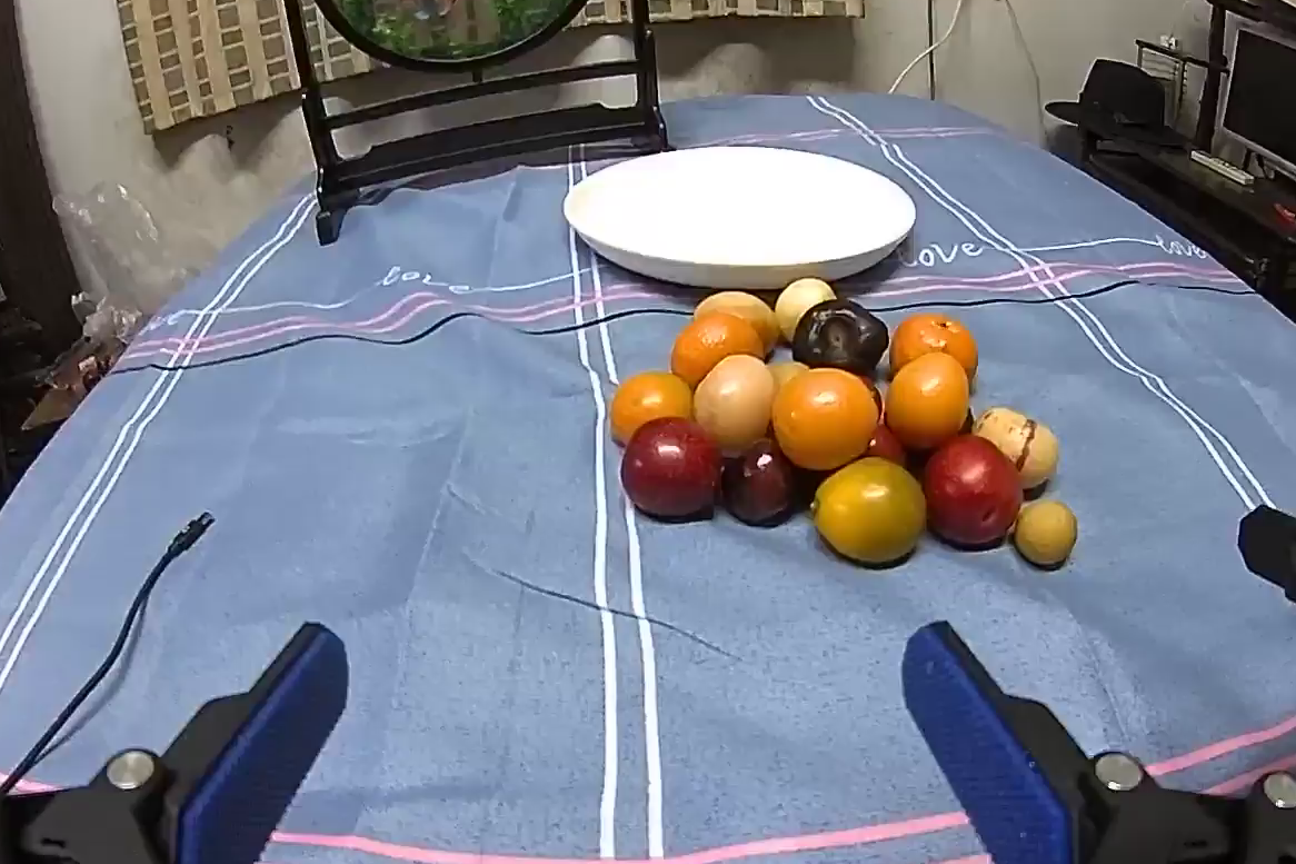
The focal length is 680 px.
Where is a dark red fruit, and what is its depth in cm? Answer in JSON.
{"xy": [761, 485], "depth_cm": 25.9}
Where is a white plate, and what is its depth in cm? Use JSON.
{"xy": [706, 215], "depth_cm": 51.6}
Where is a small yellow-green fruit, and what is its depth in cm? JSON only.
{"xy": [1045, 535], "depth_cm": 22.3}
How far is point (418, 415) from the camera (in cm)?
34.7
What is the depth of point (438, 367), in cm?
37.9
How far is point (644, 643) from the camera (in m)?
0.226
